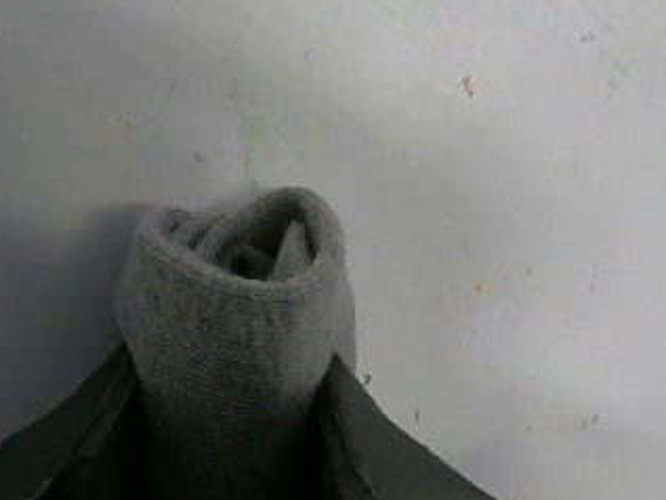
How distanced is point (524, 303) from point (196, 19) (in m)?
0.137

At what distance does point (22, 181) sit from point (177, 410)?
0.153 ft

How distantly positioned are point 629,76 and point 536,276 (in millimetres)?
65

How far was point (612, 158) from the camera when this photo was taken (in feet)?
0.830

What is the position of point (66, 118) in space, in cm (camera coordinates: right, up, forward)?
(-4.5, 2.2, 13.6)

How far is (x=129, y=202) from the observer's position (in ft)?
0.486

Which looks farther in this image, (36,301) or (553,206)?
(553,206)

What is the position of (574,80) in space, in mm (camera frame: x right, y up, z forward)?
(65, 46, 230)

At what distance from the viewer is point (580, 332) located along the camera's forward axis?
0.269 meters

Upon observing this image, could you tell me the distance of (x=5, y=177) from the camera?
13.1cm

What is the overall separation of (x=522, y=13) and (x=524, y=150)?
3.6 cm

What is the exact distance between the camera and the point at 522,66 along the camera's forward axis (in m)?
0.213

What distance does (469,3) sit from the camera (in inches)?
7.63

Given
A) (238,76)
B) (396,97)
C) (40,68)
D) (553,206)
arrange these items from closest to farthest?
1. (40,68)
2. (238,76)
3. (396,97)
4. (553,206)

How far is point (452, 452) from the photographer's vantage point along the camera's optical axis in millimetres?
239

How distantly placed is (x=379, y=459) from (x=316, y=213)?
0.239ft

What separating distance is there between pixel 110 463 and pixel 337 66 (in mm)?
101

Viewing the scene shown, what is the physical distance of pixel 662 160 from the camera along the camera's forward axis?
0.274 m

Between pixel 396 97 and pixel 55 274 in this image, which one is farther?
pixel 396 97

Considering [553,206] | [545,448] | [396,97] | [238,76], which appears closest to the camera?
[238,76]

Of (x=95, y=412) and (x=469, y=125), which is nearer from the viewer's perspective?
(x=95, y=412)

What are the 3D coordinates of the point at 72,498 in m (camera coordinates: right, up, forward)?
(-0.027, -0.026, 0.083)

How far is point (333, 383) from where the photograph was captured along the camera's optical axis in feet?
0.404
